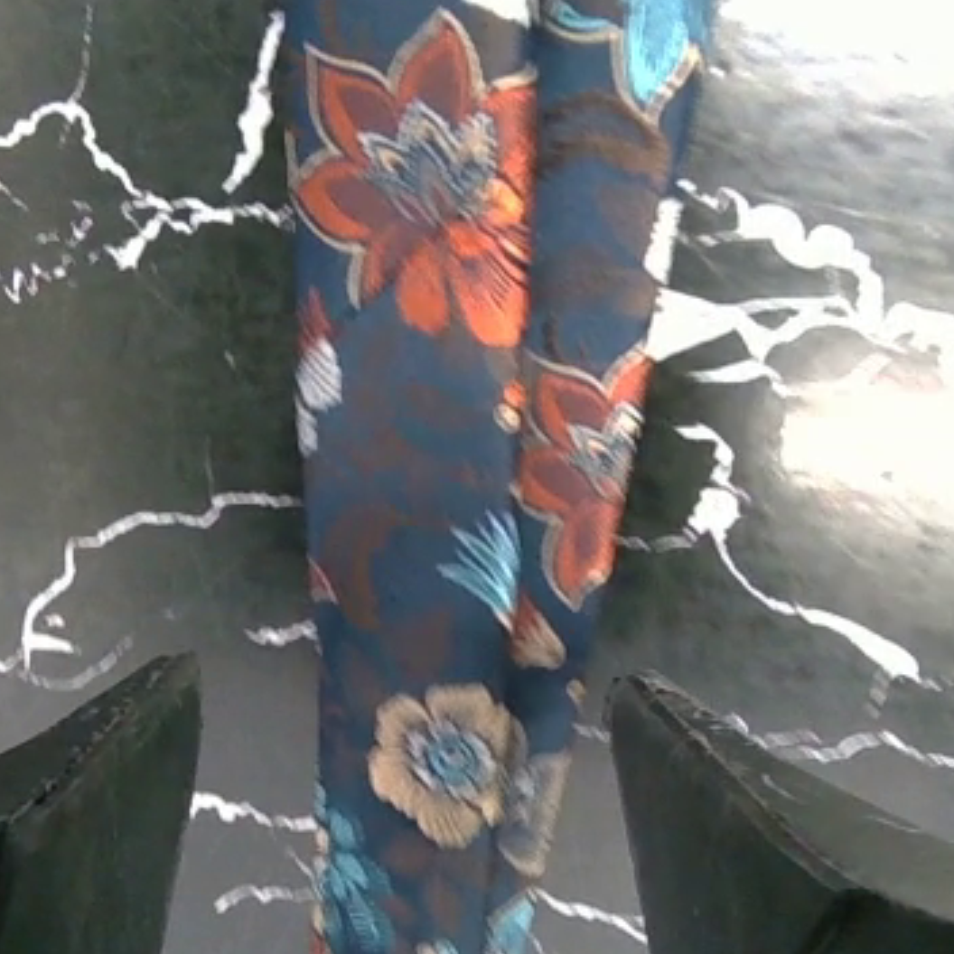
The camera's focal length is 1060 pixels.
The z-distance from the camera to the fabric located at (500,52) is 11.5cm.
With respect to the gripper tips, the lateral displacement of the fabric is 1.0cm right.
